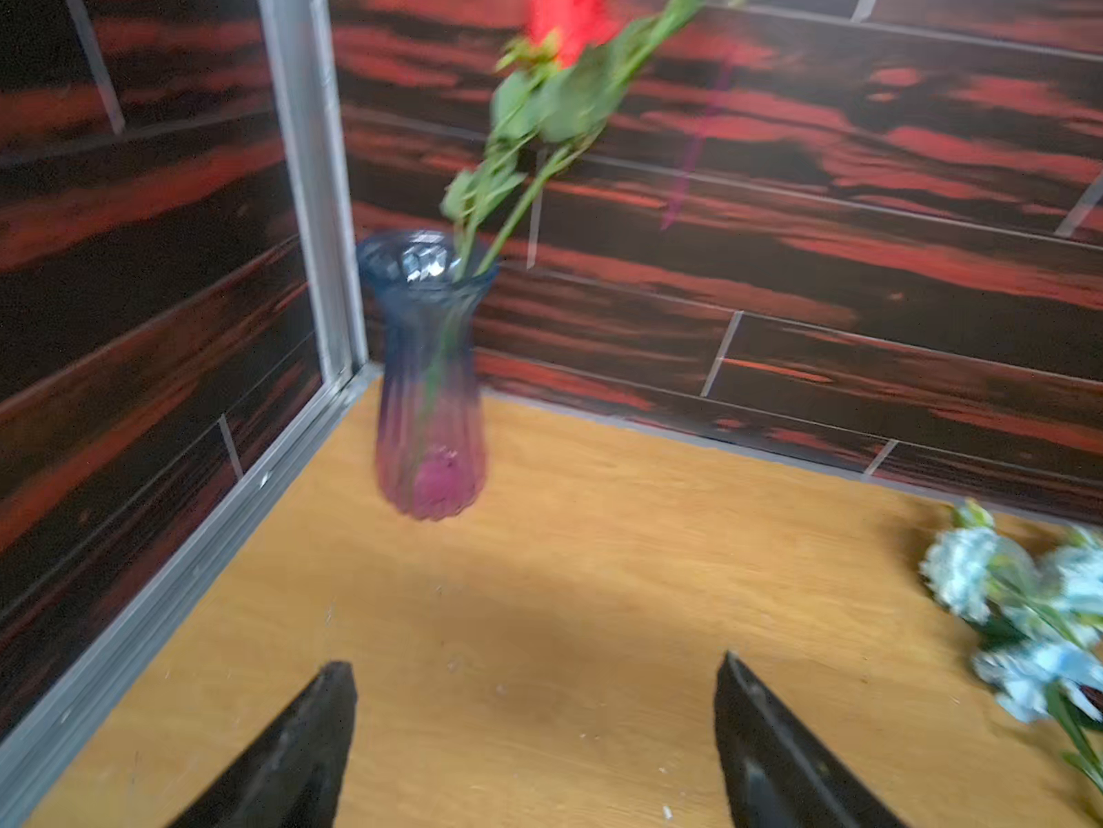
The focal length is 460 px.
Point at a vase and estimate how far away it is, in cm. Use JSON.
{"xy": [436, 306], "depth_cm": 31.7}
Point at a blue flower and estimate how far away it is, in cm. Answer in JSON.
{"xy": [1019, 668], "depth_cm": 34.5}
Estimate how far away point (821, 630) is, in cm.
39.5
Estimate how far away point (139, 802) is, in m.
0.266
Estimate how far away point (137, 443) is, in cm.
37.0
